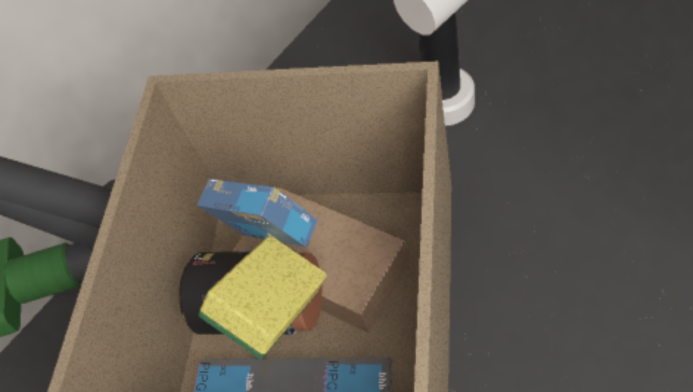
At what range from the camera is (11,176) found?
2.239 feet

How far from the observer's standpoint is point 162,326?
2.469 feet

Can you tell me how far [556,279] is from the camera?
78.3 cm

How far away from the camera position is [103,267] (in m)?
0.643

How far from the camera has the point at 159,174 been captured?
753 millimetres

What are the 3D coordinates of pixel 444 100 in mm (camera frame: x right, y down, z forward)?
(125, -120, 904)

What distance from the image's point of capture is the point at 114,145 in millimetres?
1332

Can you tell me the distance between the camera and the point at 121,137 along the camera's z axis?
133.9cm

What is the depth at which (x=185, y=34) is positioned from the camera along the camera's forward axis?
1.357m

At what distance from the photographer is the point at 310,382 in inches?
29.61
